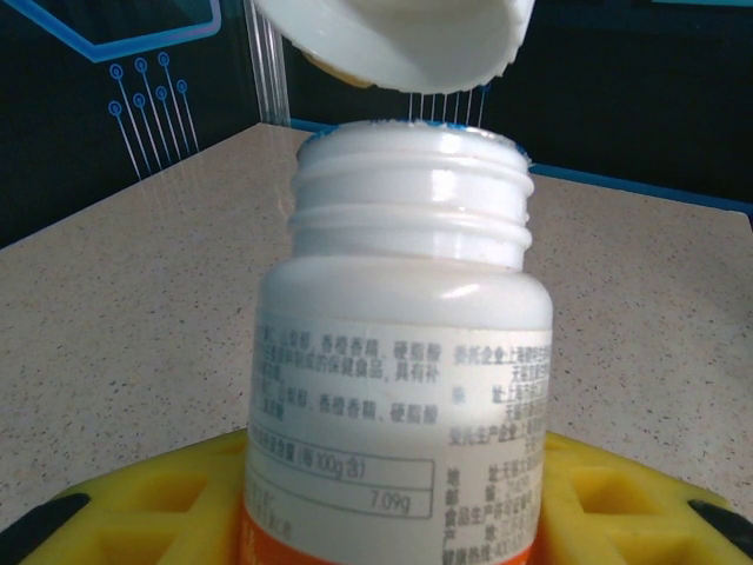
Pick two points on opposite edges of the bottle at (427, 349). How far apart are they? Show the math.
True size ≈ 3.9 cm
Edges: (255, 338), (550, 358)
Size in the image = √((550 − 255)² + (358 − 338)²) = 296 px
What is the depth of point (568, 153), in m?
0.63
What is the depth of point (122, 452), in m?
0.29
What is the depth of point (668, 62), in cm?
52.5
